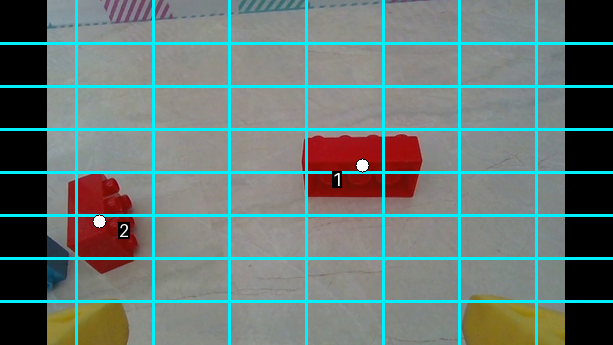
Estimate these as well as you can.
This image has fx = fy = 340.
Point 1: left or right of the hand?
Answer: right
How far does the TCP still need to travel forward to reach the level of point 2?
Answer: about 3.1 in
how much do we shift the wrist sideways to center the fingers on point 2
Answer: 3.9 in to the left
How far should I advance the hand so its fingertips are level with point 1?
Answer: about 4.0 in
